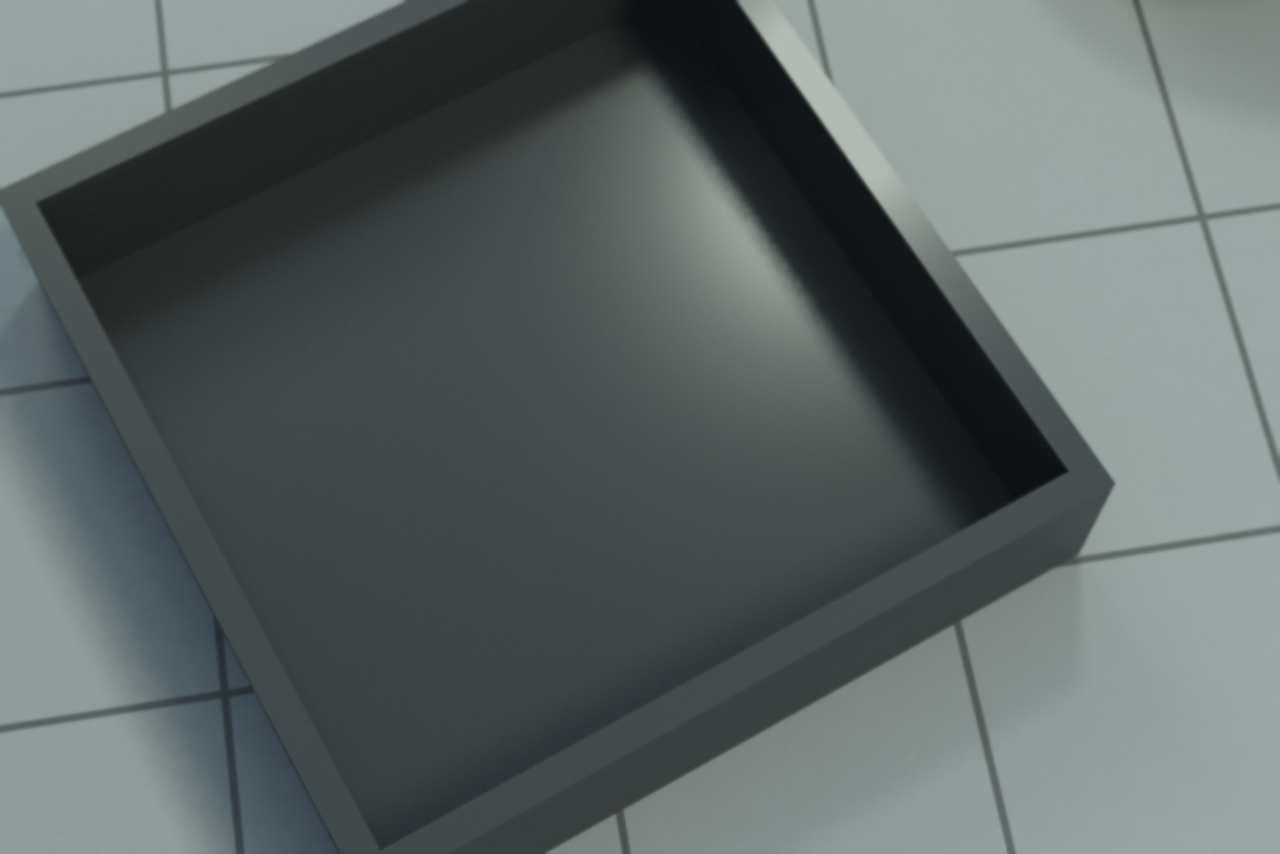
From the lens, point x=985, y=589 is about 33.9 centimeters away.
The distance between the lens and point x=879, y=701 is 34.2 centimeters.
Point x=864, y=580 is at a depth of 34.7 centimeters.
